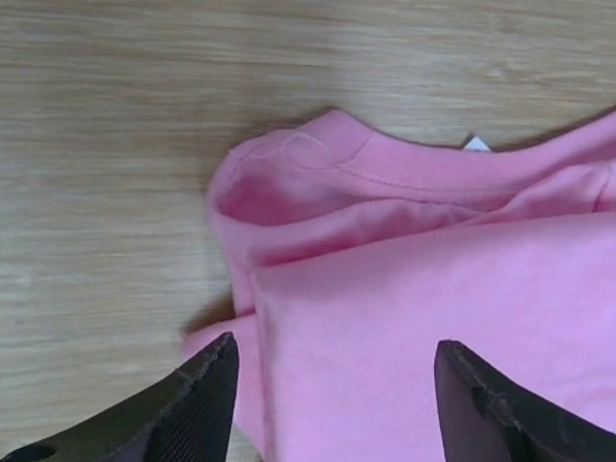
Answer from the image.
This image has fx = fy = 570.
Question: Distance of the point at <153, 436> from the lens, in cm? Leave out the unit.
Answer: 8.2

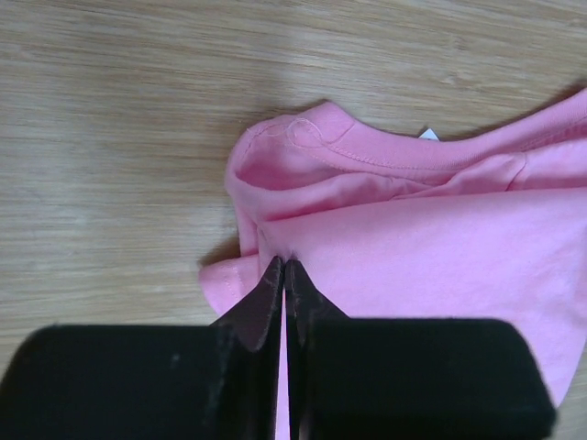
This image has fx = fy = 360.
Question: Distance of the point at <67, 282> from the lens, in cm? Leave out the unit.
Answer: 17.1

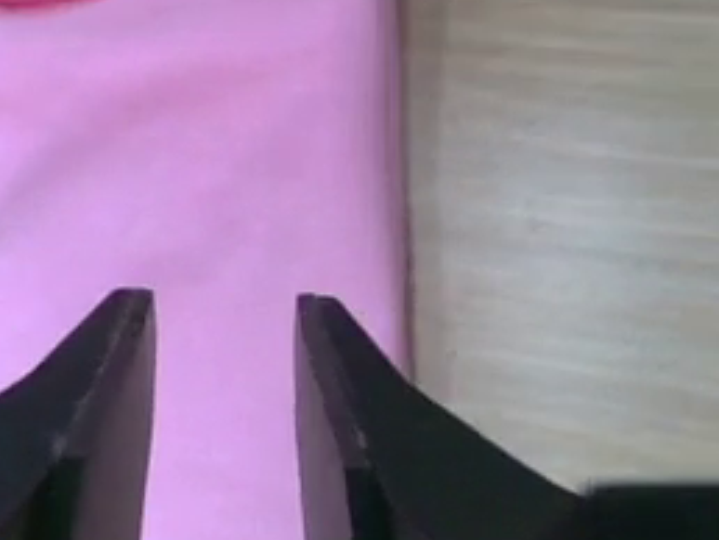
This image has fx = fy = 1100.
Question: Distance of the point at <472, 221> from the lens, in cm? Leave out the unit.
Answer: 26.0

